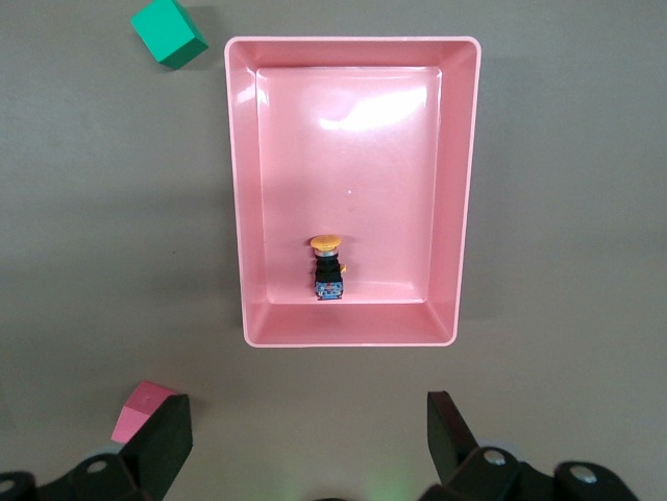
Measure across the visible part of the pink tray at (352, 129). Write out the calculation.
Real span ≈ 32.5 cm
Edges: (352, 38), (354, 345)
Span in pixels = √((354 − 352)² + (345 − 38)²) = 307 px
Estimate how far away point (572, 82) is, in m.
0.477
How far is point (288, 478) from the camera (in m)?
0.640
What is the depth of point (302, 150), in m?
0.497
